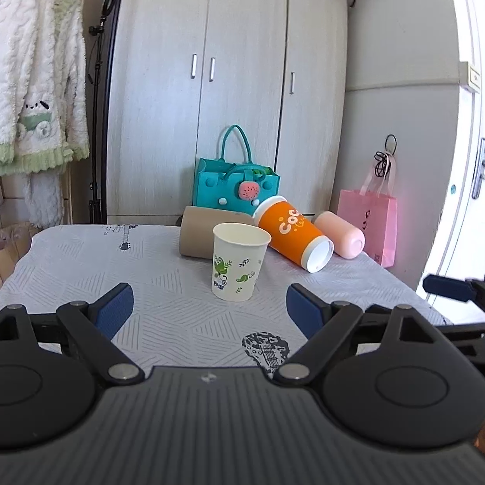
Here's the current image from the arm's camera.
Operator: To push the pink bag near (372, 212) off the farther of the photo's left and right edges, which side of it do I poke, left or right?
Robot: right
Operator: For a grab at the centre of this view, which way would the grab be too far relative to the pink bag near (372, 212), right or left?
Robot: left
